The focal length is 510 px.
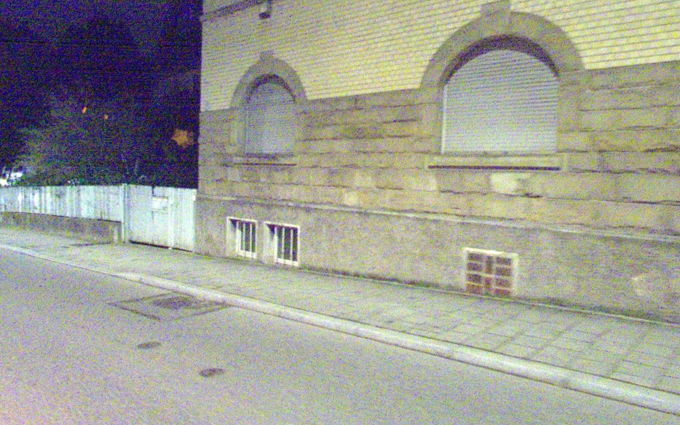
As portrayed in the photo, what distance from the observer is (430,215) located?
23.4 feet

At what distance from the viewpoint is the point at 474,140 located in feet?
22.6

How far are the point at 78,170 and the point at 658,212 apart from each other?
17057mm

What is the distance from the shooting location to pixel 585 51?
18.7 ft

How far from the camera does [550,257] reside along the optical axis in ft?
19.6

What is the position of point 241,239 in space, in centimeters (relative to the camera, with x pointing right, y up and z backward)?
(-204, -53, -1060)

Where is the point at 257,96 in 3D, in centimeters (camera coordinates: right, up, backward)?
(-163, 224, -1004)

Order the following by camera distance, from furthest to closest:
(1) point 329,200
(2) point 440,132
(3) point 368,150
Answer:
(1) point 329,200 → (3) point 368,150 → (2) point 440,132

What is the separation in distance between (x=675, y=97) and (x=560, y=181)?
1.42 m

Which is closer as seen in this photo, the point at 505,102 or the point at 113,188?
the point at 505,102

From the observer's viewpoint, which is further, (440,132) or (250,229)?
(250,229)

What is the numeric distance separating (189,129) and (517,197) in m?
20.3

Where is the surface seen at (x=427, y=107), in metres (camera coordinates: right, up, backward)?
(1.24, 1.44, -7.13)

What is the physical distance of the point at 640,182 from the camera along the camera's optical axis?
17.6 feet

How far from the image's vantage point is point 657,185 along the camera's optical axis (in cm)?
527

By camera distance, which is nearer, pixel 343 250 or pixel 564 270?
pixel 564 270

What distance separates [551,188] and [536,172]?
10.3 inches

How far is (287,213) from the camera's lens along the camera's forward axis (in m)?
9.13

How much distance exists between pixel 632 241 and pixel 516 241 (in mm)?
1282

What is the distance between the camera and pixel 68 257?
37.0ft

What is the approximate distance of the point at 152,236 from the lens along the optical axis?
12673 millimetres

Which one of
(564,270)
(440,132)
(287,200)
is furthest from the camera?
(287,200)

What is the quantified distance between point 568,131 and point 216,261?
7.10 m
